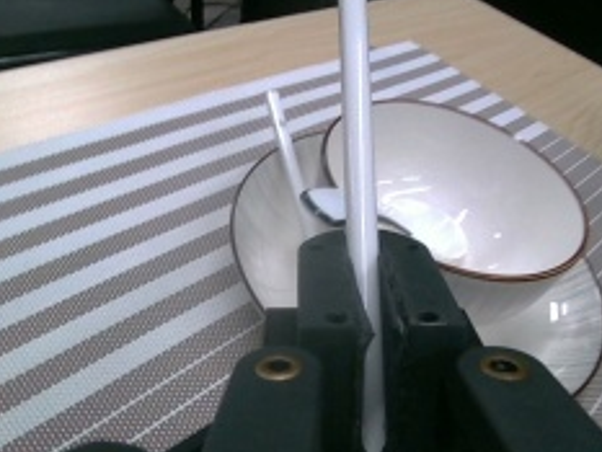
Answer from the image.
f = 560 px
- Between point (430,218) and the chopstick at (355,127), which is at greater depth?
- The farther one is point (430,218).
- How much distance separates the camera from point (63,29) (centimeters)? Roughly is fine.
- Depth: 83cm.
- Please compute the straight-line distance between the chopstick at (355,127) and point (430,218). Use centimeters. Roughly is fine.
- Just about 17cm.
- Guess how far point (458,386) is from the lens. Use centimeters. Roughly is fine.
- The depth is 7cm.
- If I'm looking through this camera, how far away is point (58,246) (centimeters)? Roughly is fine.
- Somewhere near 26cm.
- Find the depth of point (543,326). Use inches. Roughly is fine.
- Approximately 11in.
